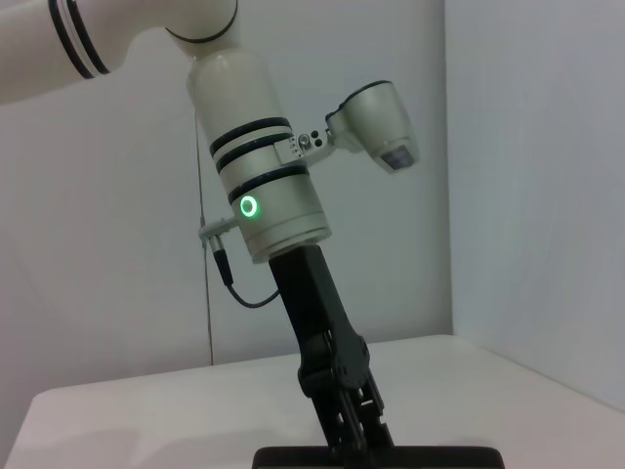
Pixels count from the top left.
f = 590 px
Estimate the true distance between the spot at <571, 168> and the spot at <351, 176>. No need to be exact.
Approx. 30 centimeters.
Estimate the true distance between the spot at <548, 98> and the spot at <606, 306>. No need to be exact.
Approx. 23 centimeters.
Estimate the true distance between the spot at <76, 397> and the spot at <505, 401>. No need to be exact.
Approx. 50 centimeters.
